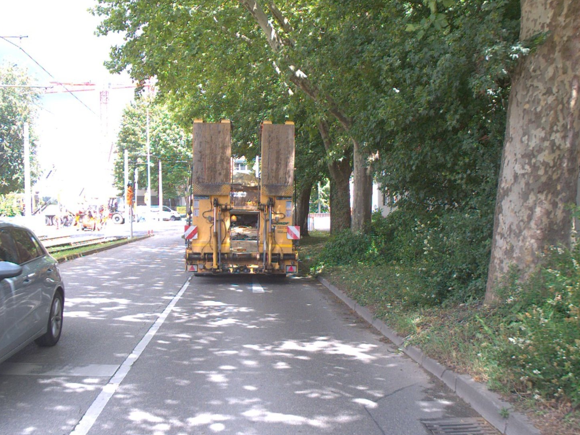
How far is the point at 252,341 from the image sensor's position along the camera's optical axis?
7858mm

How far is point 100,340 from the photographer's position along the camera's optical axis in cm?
773

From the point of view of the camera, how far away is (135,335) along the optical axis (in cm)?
815

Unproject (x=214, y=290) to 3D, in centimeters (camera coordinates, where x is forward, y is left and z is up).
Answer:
(1331, 156, -144)

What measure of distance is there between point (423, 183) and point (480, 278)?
221 centimetres

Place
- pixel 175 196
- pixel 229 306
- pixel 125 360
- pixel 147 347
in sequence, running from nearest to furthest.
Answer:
pixel 125 360
pixel 147 347
pixel 229 306
pixel 175 196

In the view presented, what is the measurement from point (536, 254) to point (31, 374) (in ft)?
16.9

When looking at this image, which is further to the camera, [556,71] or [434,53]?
[434,53]

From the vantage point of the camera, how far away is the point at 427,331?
706 cm

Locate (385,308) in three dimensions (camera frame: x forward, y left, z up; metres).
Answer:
(9.50, -1.39, -1.27)

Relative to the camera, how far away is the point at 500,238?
719 cm

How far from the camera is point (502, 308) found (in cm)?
662

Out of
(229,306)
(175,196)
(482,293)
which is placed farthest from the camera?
(175,196)

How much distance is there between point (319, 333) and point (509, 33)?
413cm

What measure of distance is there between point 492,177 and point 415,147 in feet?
5.43

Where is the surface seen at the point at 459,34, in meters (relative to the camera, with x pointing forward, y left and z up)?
(6.85, -1.77, 1.82)

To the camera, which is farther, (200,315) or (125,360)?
(200,315)

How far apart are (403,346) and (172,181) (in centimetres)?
7017

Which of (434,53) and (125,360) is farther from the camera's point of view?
(434,53)

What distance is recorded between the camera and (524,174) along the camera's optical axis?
22.9ft

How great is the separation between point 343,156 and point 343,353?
12.8m

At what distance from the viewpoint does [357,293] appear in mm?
11374

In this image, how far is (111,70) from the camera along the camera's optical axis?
81.9 ft
